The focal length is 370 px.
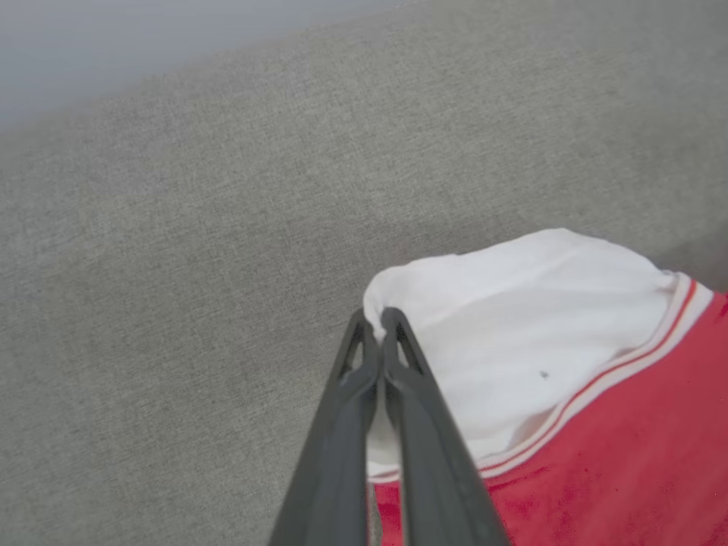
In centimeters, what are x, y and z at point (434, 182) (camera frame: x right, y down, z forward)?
(4.2, -5.4, 21.6)

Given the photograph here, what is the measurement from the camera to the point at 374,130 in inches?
8.82

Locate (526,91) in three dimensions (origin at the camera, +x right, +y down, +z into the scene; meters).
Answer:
(0.105, -0.118, 0.231)

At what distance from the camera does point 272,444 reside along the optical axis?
19.3 centimetres

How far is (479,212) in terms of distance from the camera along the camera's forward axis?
21.2 cm

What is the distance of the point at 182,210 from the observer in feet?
0.71

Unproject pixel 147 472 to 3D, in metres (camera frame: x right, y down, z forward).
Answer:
(-0.109, 0.101, 0.192)

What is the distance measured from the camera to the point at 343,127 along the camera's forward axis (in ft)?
0.74

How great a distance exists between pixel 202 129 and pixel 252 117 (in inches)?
1.21

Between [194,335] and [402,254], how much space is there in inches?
4.69

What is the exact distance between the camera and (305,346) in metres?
0.20

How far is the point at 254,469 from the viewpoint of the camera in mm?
191

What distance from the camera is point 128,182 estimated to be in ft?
0.72

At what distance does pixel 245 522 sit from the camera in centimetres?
18.8

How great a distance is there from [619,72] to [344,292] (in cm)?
23.8

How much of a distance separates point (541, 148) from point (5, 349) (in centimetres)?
32.8

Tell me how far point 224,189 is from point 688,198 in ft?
0.92

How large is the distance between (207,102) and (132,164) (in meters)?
0.06
